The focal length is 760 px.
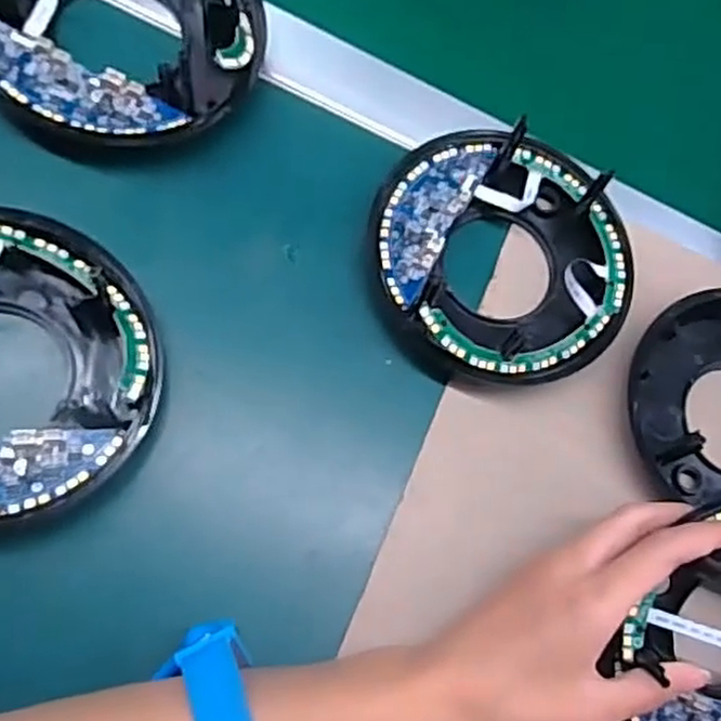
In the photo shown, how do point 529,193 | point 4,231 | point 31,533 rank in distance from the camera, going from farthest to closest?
point 529,193
point 4,231
point 31,533

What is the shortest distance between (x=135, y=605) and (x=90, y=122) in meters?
0.210

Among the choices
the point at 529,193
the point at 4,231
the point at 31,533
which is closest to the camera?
the point at 31,533

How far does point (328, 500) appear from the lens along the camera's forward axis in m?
0.335

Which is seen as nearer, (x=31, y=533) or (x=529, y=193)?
(x=31, y=533)

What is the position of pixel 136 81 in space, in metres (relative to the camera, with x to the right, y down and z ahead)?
(-0.096, -0.122, 0.372)

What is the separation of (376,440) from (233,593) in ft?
0.299

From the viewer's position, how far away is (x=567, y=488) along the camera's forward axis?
341mm

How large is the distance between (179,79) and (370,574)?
9.30 inches

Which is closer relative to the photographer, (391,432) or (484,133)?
(391,432)

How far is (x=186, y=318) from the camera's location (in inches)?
14.03

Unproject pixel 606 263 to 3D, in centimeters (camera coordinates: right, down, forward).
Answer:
(12.5, -4.8, 37.4)

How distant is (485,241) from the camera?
0.387m

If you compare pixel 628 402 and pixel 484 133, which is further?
pixel 484 133

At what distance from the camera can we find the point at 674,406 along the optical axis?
366mm

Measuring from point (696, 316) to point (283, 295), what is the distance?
0.210m

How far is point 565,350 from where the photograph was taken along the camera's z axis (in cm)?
35.8

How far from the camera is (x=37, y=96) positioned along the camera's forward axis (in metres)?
0.366

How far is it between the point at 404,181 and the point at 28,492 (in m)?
0.214

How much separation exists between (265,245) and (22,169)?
0.363 feet

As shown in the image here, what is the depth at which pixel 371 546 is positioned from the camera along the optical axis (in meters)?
0.329

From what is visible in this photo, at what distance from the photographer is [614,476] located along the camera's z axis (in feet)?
1.125

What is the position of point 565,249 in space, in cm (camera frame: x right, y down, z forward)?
(10.7, -5.6, 38.7)
